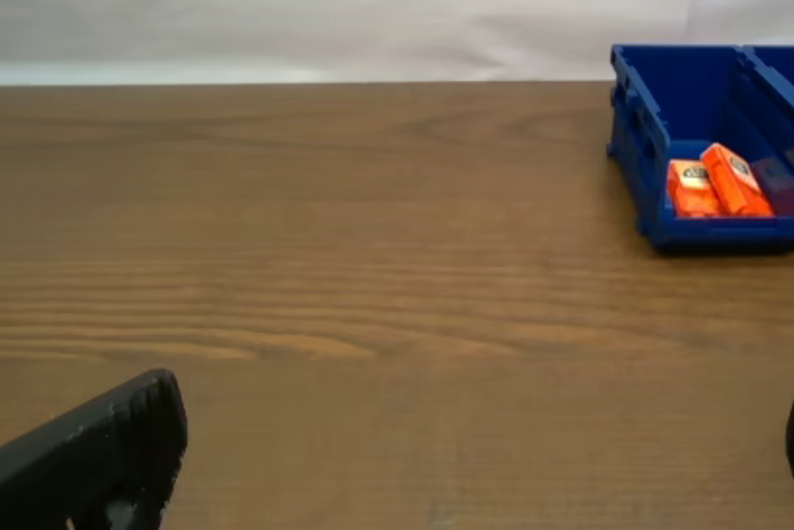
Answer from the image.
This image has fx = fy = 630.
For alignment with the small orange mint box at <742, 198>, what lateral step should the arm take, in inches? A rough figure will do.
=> 6 inches to the right
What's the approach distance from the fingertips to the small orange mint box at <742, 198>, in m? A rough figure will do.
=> around 0.28 meters
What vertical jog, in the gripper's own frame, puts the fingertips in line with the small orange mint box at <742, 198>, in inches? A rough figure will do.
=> 4 inches down
